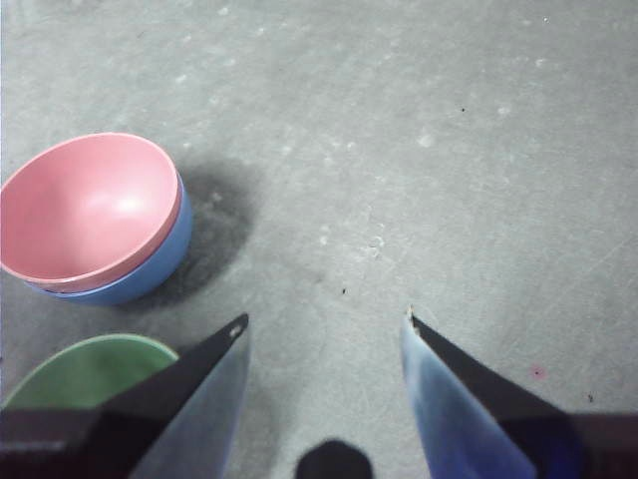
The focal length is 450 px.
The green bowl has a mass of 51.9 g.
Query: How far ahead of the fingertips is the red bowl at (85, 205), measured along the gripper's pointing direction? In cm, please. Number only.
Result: 29.0
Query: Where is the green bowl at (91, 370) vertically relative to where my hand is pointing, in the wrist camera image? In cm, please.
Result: down 13.6
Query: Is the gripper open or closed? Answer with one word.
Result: Open
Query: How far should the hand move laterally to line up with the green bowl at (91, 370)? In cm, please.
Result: left 17.1
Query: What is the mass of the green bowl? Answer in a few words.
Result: 51.9 g
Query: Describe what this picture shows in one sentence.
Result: A gripper's two fingers reach over a worn grey surface, with a pink bowl stacked in a blue one at the left and a green bowl partly hidden below them.
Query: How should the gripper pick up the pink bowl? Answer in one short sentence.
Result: Pinch it gently by the rim and lift it straight up so it separates from whatever it is resting in.
